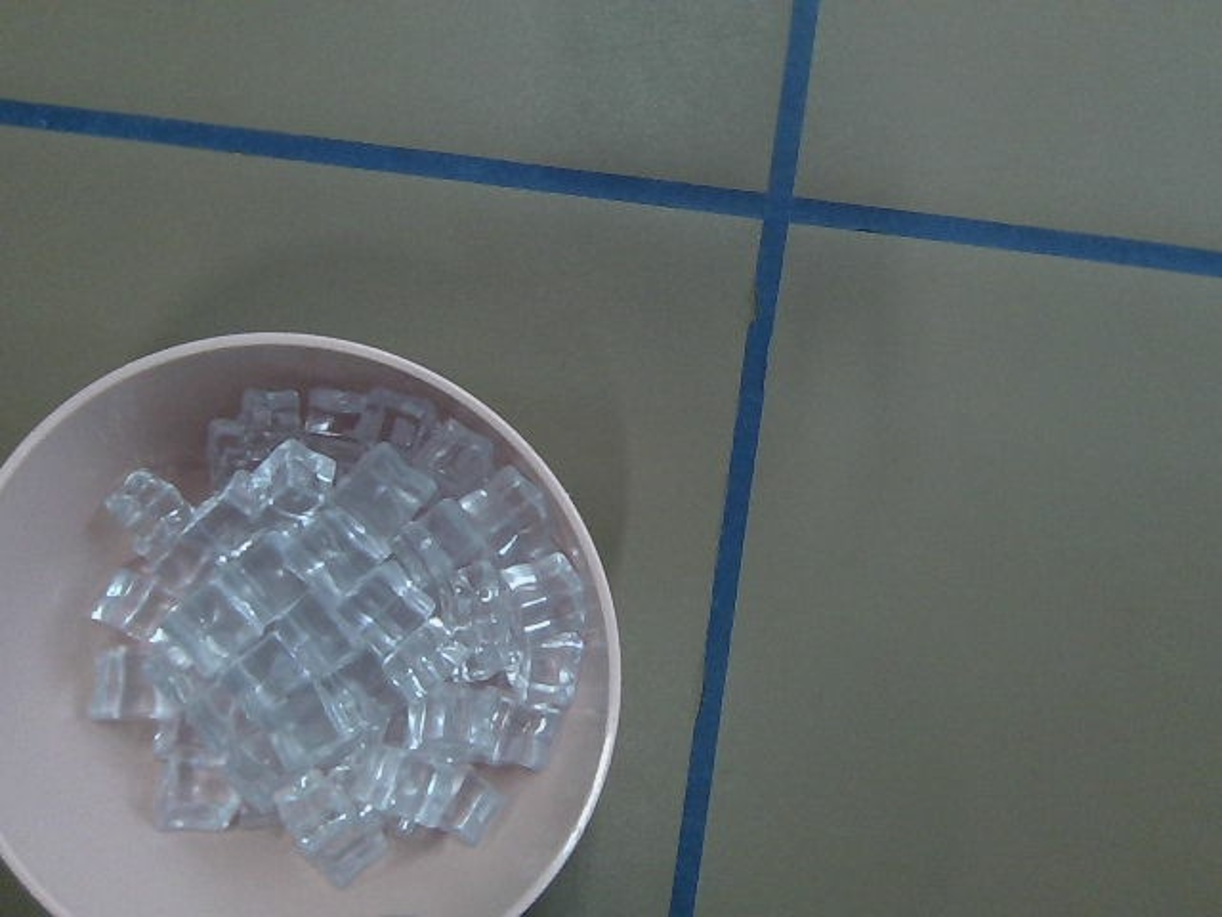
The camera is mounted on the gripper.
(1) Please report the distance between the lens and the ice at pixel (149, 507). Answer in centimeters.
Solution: 30.6 cm
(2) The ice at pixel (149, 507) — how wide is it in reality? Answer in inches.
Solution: 1.0 in
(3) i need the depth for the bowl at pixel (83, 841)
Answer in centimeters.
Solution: 28.7 cm
